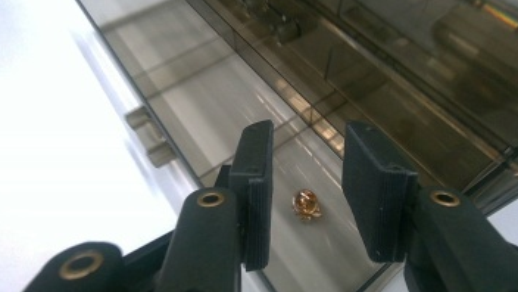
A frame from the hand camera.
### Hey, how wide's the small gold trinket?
The small gold trinket has a width of 0.5 inches.

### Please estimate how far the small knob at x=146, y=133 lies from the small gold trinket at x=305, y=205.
The small knob and the small gold trinket sit about 3.3 inches from each other.

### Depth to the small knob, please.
The distance from the camera to the small knob is 6.1 inches.

